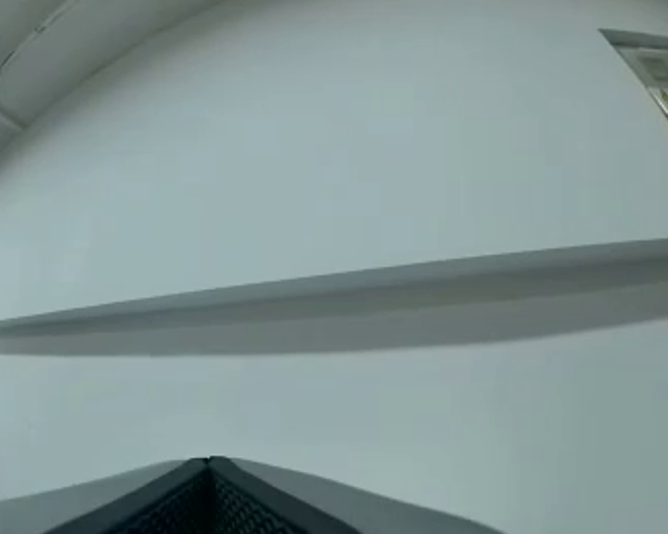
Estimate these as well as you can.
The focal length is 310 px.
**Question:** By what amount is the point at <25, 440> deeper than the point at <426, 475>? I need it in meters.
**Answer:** 0.142

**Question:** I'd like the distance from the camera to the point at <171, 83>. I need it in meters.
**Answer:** 1.037

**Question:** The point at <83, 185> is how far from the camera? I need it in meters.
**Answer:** 0.957

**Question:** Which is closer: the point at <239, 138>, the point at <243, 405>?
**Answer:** point at <243, 405>

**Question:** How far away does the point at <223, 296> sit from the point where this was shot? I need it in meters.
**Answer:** 0.751

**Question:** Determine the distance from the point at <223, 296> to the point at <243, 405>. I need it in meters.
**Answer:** 0.293

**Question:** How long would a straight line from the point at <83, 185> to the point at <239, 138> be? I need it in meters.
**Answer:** 0.720

